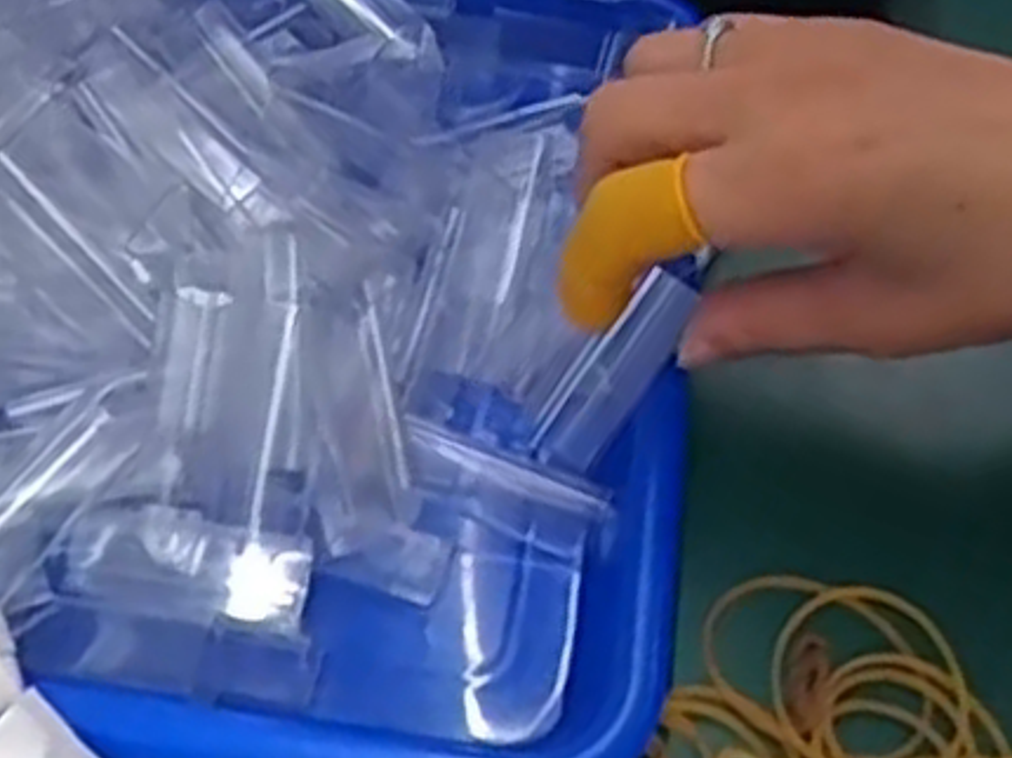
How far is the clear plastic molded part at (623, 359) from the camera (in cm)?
37.2
